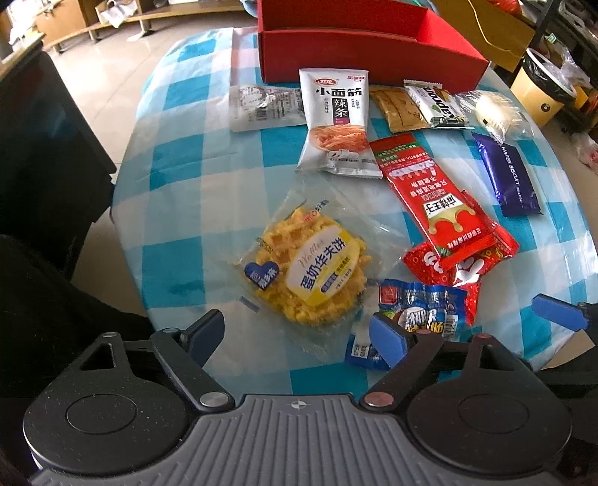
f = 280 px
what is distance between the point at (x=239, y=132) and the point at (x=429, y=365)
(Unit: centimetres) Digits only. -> 24.6
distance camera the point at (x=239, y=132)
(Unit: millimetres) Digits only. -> 244
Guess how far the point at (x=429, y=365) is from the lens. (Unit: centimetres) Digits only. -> 7.3
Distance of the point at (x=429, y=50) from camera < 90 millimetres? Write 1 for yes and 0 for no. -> 0
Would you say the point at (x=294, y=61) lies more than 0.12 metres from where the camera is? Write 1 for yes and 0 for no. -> 1
